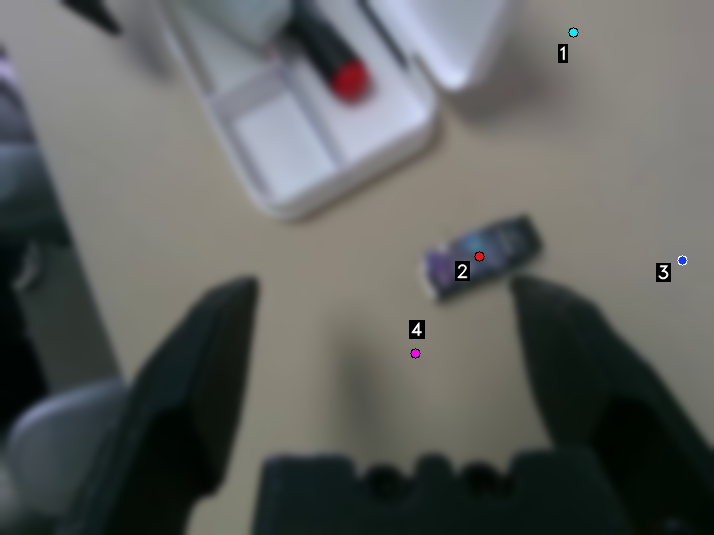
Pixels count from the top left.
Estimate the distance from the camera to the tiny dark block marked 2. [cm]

15.9cm

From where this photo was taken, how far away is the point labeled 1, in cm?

18.9cm

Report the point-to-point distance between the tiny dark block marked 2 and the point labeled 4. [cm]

4.3cm

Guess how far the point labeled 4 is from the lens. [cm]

16.4cm

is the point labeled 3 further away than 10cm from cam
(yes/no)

yes

